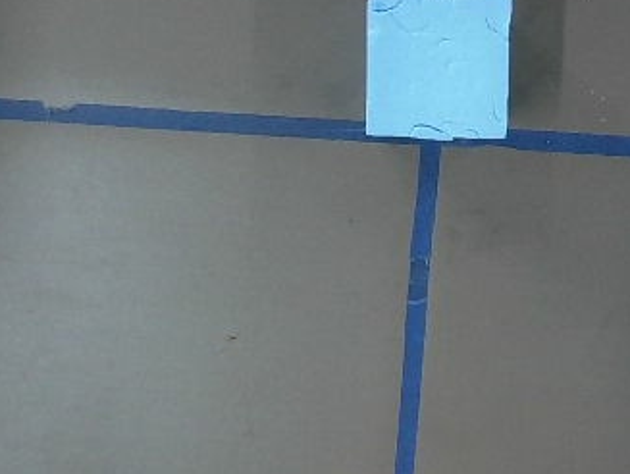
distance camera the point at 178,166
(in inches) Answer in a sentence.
It's 17.7in away.
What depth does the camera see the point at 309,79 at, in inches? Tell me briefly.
17.2in from the camera.
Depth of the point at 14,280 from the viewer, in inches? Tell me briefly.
Around 18.3in.
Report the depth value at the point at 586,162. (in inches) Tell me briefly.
About 17.1in from the camera.
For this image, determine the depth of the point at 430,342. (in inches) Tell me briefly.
17.9in, roughly.
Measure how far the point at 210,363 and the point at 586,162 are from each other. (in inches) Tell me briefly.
approx 8.5in
